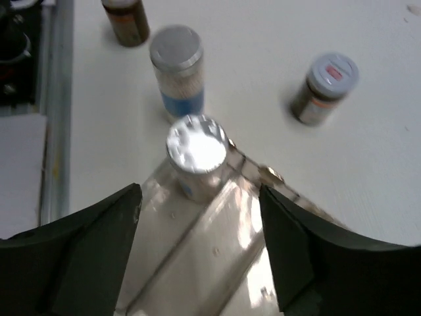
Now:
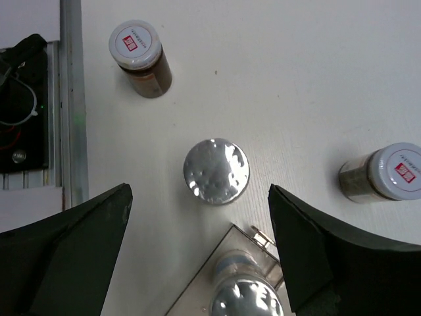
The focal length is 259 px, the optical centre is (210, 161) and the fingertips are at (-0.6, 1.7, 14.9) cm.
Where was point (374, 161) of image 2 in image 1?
[311, 71]
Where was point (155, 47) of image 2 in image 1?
out of view
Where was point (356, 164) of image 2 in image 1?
[300, 84]
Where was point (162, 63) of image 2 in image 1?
[140, 9]
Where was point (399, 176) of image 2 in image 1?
[332, 77]
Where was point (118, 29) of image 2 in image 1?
out of view
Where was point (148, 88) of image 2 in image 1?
[128, 33]
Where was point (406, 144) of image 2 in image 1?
[331, 52]
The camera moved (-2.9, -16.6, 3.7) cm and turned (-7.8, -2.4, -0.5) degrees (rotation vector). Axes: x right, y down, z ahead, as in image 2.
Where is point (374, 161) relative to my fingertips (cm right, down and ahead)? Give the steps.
Match in image 1: (311, 71)
Lens distortion: small
Without the rotation = (311, 71) rotated by (7.8, 2.4, 0.5) degrees = (331, 28)
Parallax in y = 28 - 161 = -133 px
Pixels from centre = 28 - 161 = -133 px
Depth = (focal length * move down - pixels from centre * move ahead) / parallax = (259 * (-16.6) - (-133) * 3.7) / (-133) = (-4299.4 - (-492.1)) / (-133) = -3807.3 / (-133) = 28.6 cm
Right of the camera ≈ 18.4 cm
Down from the camera ≈ 0.0 cm
Offset = (right, down, depth) - fingertips = (18.4, 0.0, 28.6) - (-0.6, 1.7, 14.9) = (19.0, -1.7, 13.7) cm
If I closed now, would that point be between the fingertips? no
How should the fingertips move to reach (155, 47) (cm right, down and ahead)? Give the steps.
Match in image 1: out of view, so can't triangulate
Estimated depth ≈ 30.6 cm
Right of the camera ≈ -6.6 cm
Down from the camera ≈ -13.6 cm
Offset = (right, down, depth) - fingertips = (-6.6, -13.6, 30.6) - (-0.6, 1.7, 14.9) = (-6.0, -15.3, 15.7) cm
If I closed now, would that point be between the fingertips? no
